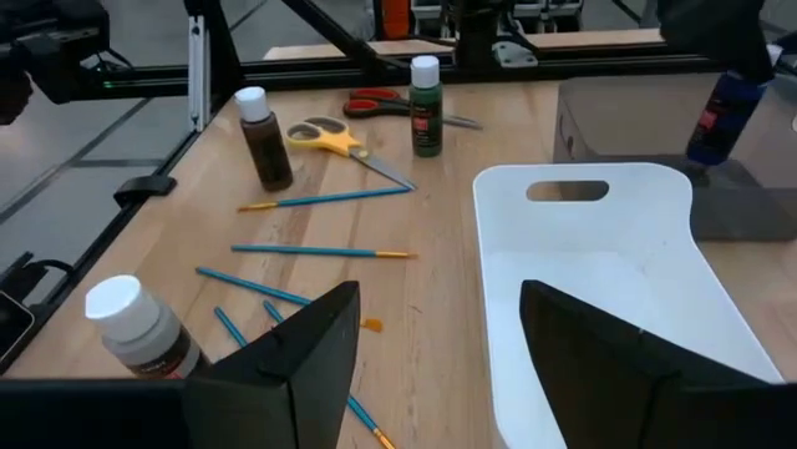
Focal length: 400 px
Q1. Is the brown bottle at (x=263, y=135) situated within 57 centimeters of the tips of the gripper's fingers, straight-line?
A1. Yes.

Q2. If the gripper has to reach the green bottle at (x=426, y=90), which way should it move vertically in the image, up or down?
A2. Up.

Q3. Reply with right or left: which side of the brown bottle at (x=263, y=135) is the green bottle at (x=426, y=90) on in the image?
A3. Right.

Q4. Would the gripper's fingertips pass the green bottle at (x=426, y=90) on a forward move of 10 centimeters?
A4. No.

